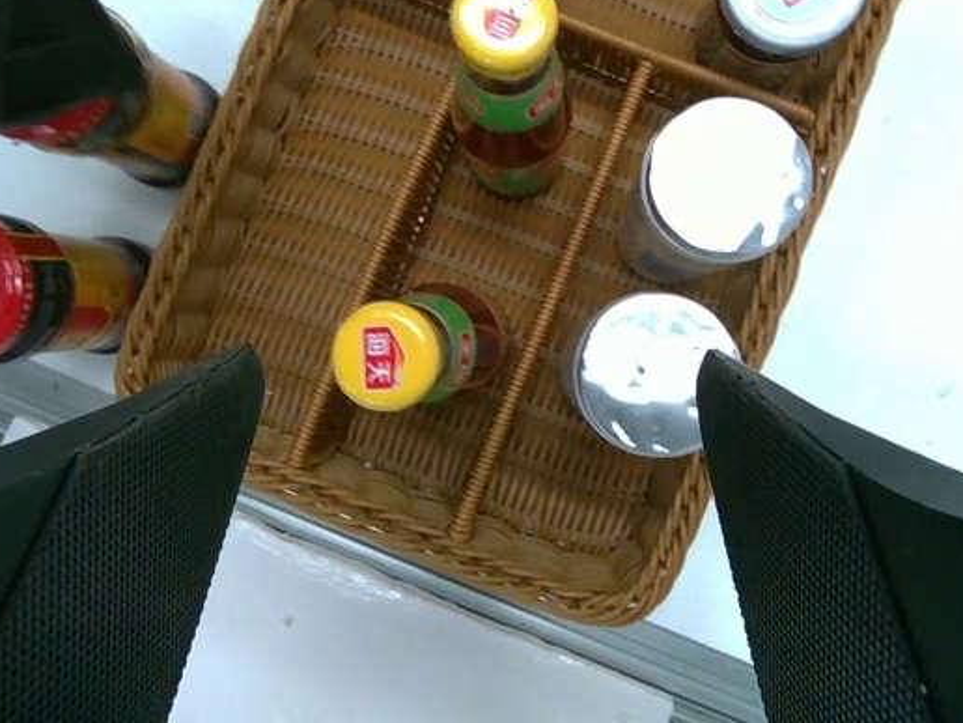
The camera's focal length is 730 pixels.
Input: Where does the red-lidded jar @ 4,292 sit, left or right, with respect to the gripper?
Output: left
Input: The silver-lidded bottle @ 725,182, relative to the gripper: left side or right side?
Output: right
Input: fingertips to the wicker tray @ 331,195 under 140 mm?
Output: No.
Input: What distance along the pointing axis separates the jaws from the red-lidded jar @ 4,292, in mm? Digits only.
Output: 98
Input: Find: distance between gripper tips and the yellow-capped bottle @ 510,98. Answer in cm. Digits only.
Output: 13.4
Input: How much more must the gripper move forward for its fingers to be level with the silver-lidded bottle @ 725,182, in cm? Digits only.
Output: 11.0
